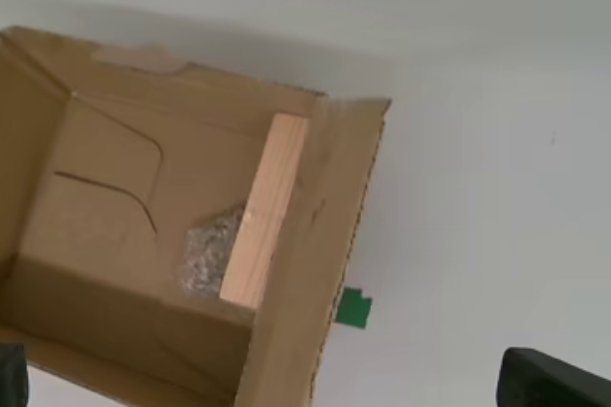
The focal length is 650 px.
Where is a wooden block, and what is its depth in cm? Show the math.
Pixel: (276, 172)
Endpoints: (238, 304), (291, 115)
Size in the image = sqrt((291 - 238)^2 + (304 - 115)^2) = 196 px
Physical size ≈ 12.6 cm
Distance = focal length * physical size / size in the image = 650 * 12.6 / 196 = 41.8 cm
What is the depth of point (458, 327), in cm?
43.6
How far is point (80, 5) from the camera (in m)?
0.55
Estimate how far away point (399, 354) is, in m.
0.44
